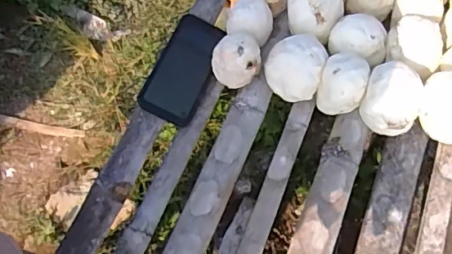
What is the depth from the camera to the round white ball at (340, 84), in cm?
64.9
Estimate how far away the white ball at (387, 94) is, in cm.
62.0
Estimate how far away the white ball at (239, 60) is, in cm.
66.4
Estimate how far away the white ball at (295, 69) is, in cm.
66.4
